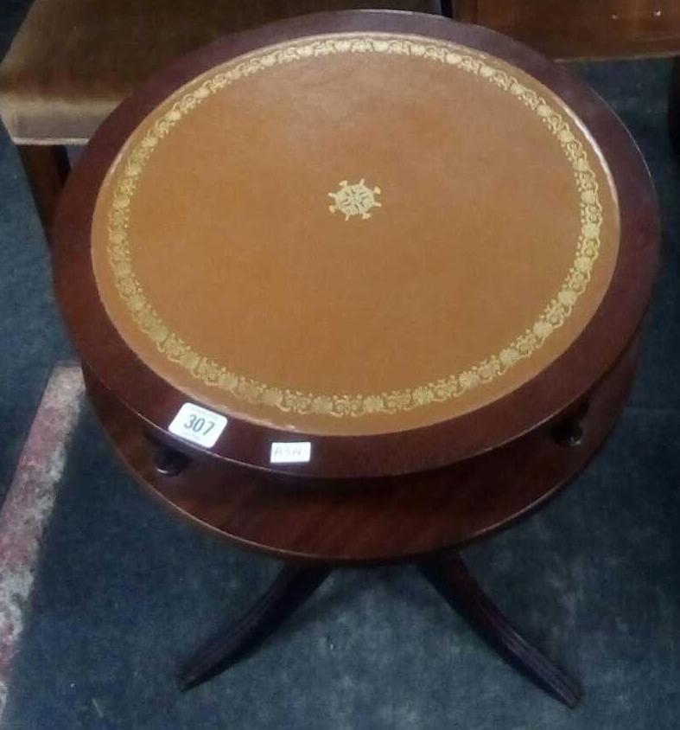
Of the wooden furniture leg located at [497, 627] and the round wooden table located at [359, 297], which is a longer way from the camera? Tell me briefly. The wooden furniture leg, by depth.
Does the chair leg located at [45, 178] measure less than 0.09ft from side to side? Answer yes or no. No
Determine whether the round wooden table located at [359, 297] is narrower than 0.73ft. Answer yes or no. No
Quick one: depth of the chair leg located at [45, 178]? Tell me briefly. 6.0ft, roughly.
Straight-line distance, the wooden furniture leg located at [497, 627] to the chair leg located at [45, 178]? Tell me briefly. roughly 2.4ft
